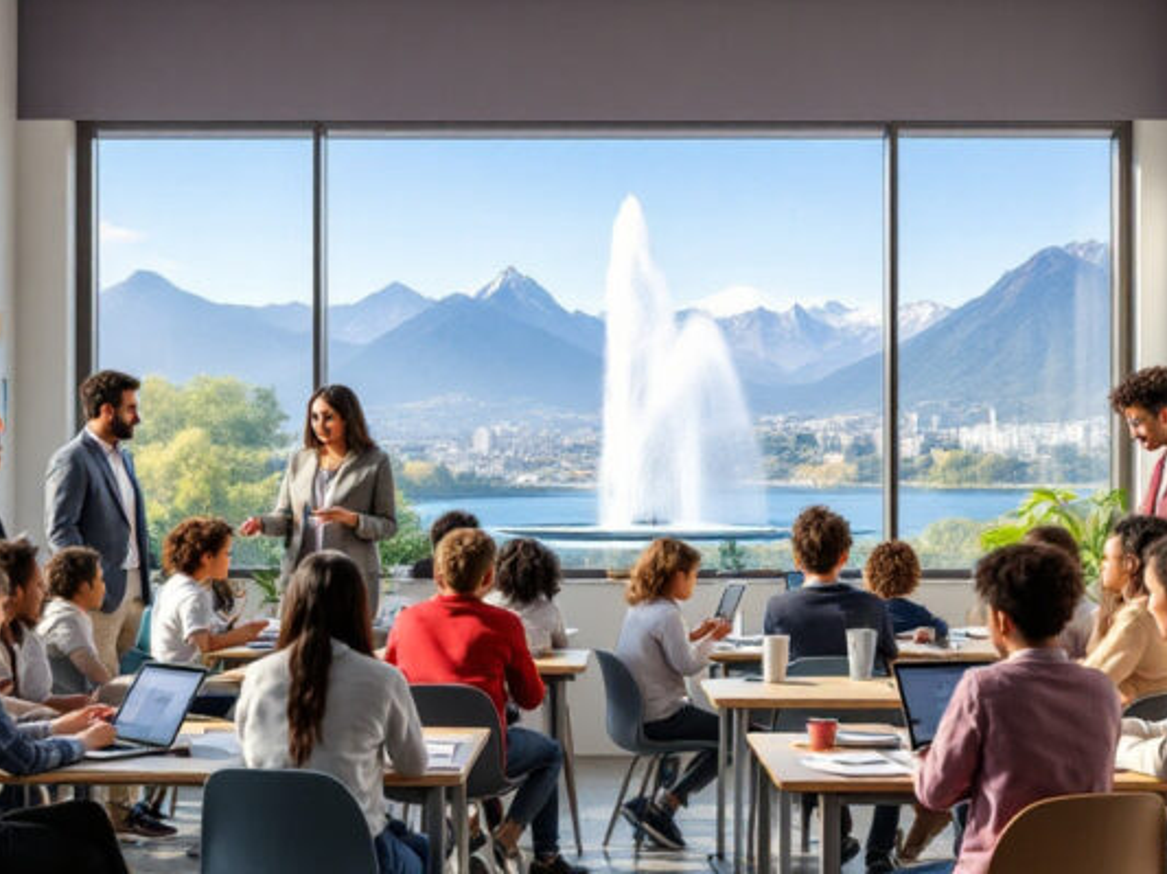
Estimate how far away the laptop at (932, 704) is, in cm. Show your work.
Edge pixels: (920, 663), (920, 750)
True span ≈ 19.6 cm
Span in pixels = 750 − 663 = 87 px
Focal length ≈ 1710 px
Depth = focal length × true span ÷ span in pixels = 1710 × 19.6 ÷ 87 = 385.2 cm
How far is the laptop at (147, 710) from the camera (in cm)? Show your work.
Edge pixels: (89, 755), (206, 670)
True span ≈ 33.7 cm
Span in pixels = √((206 − 89)² + (755 − 670)²) = 145 px
Depth = focal length × true span ÷ span in pixels = 1710 × 33.7 ÷ 145 = 397.4 cm
